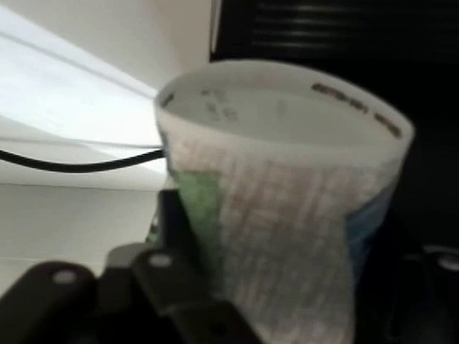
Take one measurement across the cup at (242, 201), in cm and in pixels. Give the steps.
Actual size ~ 5.0 cm
Edges: (172, 181), (371, 239)
Apparent size = sqrt((371 - 172)**2 + (239 - 181)**2) = 207 px
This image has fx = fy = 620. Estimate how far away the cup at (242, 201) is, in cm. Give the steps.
Distance = focal length * actual size / apparent size = 620 * 5.0 / 207 = 15.0 cm
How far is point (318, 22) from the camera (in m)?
0.231
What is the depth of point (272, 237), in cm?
14.7
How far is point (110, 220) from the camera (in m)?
0.851
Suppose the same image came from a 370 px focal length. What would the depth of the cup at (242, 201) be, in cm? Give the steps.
Distance = focal length * actual size / apparent size = 370 * 5.0 / 207 = 8.9 cm
